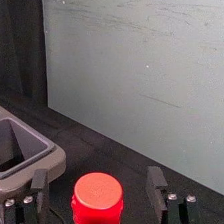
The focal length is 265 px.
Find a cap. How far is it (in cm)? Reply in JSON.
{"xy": [97, 198], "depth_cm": 15.3}
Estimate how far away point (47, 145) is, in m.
0.21
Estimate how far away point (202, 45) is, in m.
0.62
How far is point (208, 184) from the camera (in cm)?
71.7
